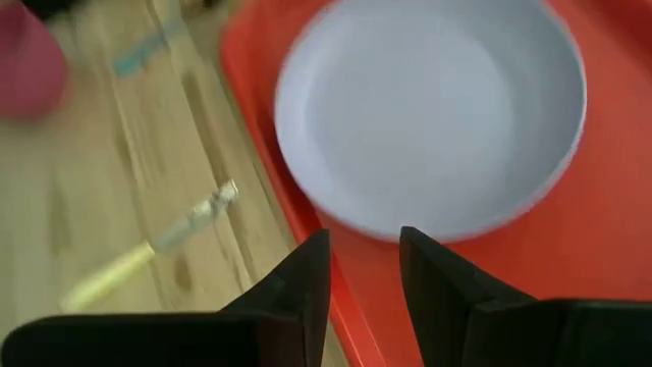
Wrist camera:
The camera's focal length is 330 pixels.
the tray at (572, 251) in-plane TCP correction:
0.175 metres to the right, 0.082 metres down
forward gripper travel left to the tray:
0.123 metres
